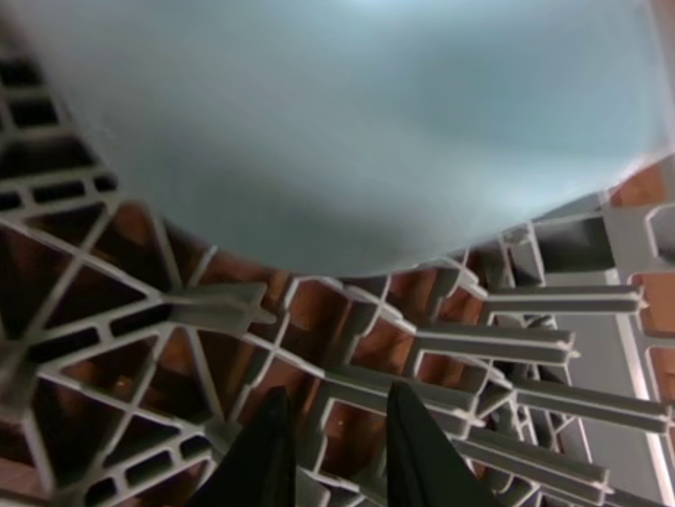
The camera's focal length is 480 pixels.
- Tell me how far into the scene the point at (44,178) sits, measured from the camera. In mm, please. Roughly is fine. Use a full sentence.
- By my estimate, the point at (44,178) is 145 millimetres from the camera.
- Please estimate how far the point at (38,220) lies from the point at (9,180). In mm, please. Roughly is fine. Use a full sentence.
- The point at (38,220) and the point at (9,180) sit about 14 millimetres from each other.
- Please determine whether the point at (486,337) is closer to the camera than the point at (423,324). Reply YES or NO.
- YES
- How much further from the lens than the point at (38,220) is the point at (666,208) in mm? Roughly is fine. Use a full sentence.
- Subtracting the depth of the point at (38,220) from that of the point at (666,208) gives 77 millimetres.
- How far back from the lens is the point at (397,339) in mm? Roughly is fine. Use a full sentence.
- From the viewpoint of this photo, the point at (397,339) is 244 millimetres away.
